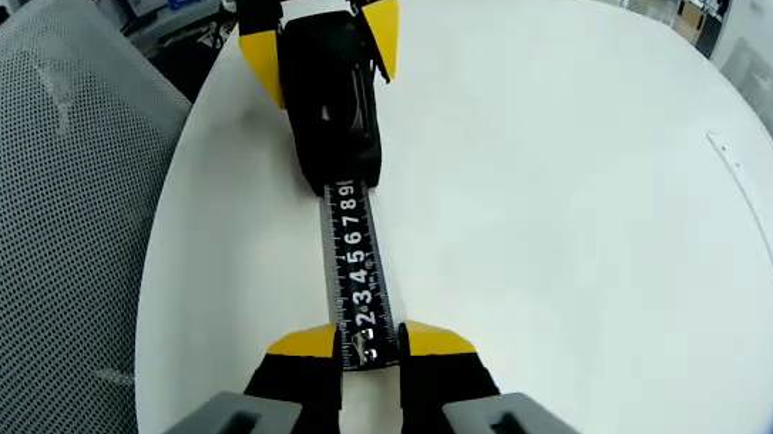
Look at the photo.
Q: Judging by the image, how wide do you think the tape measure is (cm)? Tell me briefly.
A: To grasp the tape measure, the gripper must open about 2.2 centimetres.
